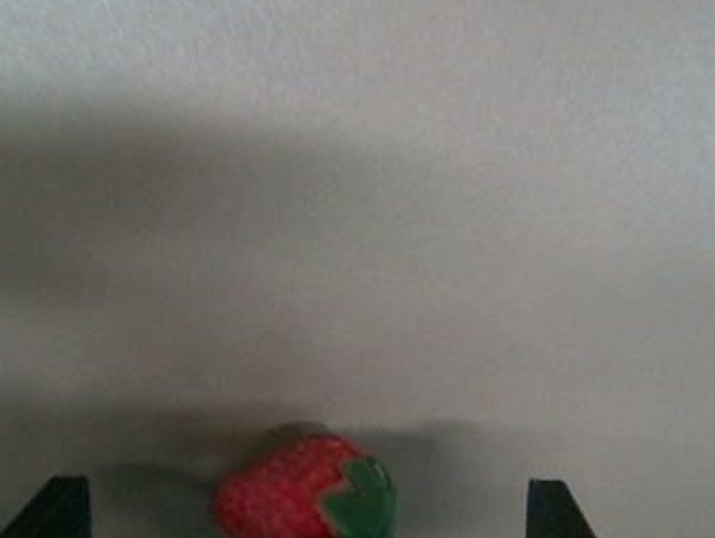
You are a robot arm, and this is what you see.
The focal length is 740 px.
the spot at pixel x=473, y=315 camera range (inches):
6.9
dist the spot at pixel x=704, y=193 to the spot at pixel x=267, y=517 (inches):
5.3
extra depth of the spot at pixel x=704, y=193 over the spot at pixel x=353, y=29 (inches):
1.7
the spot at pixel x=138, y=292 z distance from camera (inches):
5.8
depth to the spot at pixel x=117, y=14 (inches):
5.2
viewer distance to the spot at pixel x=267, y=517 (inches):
5.9
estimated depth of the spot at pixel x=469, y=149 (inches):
6.4
